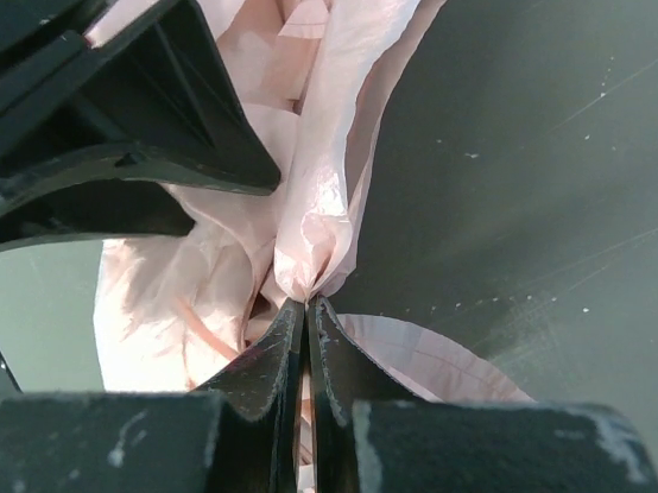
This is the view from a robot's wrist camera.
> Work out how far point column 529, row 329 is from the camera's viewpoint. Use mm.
249 millimeters
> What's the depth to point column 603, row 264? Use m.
0.235 meters
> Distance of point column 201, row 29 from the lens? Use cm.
15.4 centimeters
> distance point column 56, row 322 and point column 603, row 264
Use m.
0.358 meters
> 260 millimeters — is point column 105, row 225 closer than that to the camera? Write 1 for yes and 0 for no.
1
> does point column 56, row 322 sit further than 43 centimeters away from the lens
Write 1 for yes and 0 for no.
0
